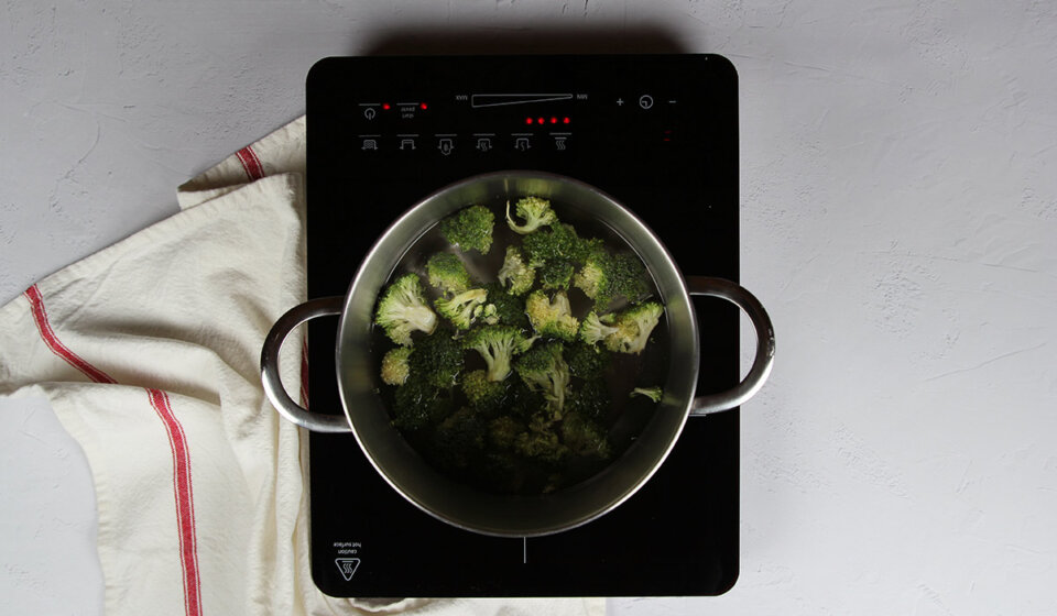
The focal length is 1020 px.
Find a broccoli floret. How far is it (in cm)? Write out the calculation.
Pixel: (558, 245)
Edges: (522, 248), (601, 243)
Span in pixels = √((601 − 522)² + (248 − 243)²) = 79 px
Physical span ≈ 5.0 cm
Distance from the camera = focal length × physical span ÷ span in pixels = 1020 × 5.0 ÷ 79 = 64.6 cm
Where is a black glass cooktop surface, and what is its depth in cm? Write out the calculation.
Pixel: (598, 147)
Edges: (523, 59), (532, 592)
Span in pixels = √((532 − 523)² + (592 − 59)²) = 533 px
Physical span ≈ 35.1 cm
Distance from the camera = focal length × physical span ÷ span in pixels = 1020 × 35.1 ÷ 533 = 67.2 cm
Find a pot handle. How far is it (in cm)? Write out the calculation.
Pixel: (761, 343)
Edges: (734, 283), (739, 405)
Span in pixels = √((739 − 734)² + (405 − 283)²) = 122 px
Physical span ≈ 7.1 cm
Distance from the camera = focal length × physical span ÷ span in pixels = 1020 × 7.1 ÷ 122 = 59.4 cm
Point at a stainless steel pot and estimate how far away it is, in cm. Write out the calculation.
Pixel: (464, 496)
Edges: (265, 386), (772, 351)
Span in pixels = √((772 − 265)² + (386 − 351)²) = 508 px
Physical span ≈ 31.3 cm
Distance from the camera = focal length × physical span ÷ span in pixels = 1020 × 31.3 ÷ 508 = 62.8 cm
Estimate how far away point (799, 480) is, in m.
0.723
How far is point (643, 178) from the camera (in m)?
0.673
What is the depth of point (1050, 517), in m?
0.731
